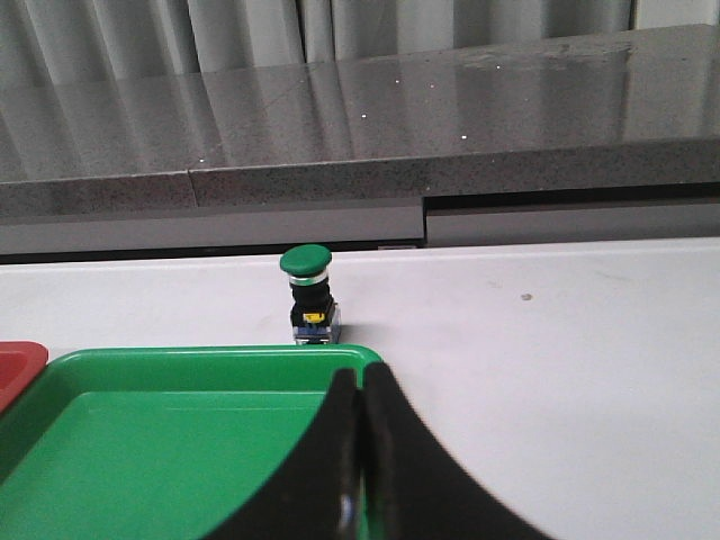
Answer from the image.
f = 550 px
If the camera's axes are x right, y down, z forward, what are the coordinates of the green button relative to the camera, in centimeters?
Answer:
(-3.4, 0.2, 39.9)
